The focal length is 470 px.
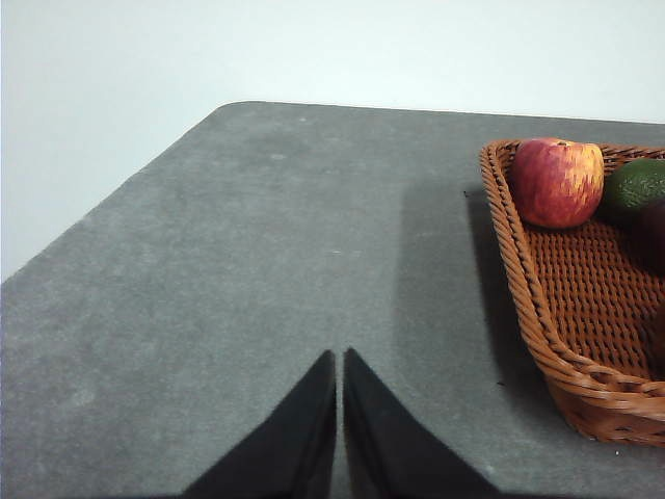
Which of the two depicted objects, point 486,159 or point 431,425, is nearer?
point 431,425

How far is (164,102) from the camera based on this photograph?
733mm

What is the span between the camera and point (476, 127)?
0.647m

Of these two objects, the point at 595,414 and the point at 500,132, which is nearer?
the point at 595,414

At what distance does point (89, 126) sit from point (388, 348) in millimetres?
700

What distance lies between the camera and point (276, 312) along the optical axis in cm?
31.3

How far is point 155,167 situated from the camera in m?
0.508

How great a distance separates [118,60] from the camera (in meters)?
0.712

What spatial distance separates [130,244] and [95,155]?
0.503 meters

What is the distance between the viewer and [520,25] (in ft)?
2.060

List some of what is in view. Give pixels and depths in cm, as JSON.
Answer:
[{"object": "basket", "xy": [561, 311], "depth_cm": 30.6}, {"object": "apple", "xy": [559, 183], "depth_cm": 35.5}]

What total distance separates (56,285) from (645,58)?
0.737 meters

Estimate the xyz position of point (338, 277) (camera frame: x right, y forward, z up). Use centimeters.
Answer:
(-0.2, 34.7, -2.0)

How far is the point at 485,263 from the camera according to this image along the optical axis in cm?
36.5

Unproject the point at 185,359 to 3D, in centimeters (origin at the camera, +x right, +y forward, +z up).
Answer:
(-9.1, 27.7, -6.4)

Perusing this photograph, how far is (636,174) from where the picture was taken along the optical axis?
372 millimetres

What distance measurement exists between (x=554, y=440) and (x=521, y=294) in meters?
0.073

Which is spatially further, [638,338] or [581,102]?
[581,102]
